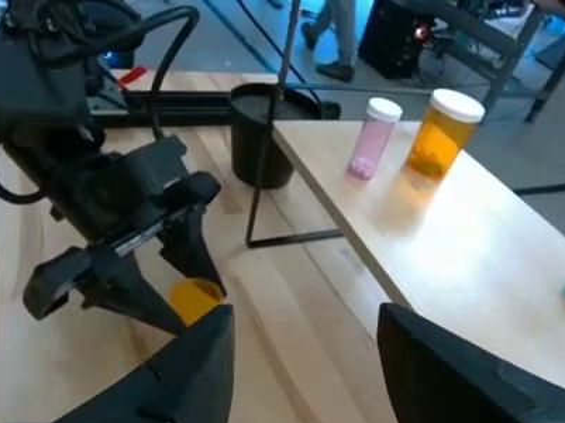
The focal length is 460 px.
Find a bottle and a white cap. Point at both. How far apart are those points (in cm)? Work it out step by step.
Bottle: pixel (383, 112), depth ≈ 34.5 cm
White cap: pixel (455, 105), depth ≈ 37.1 cm
Gap across the image ≈ 6.6 cm
Depth gap = 37.1 - 34.5 = 2.6 cm
Distance = sqrt(gap across the image^2 + depth gap^2) = sqrt(6.6^2 + 2.6^2) = 7.1 cm
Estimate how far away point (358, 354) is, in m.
0.432
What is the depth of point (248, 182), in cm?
59.3
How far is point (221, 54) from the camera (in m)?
3.063
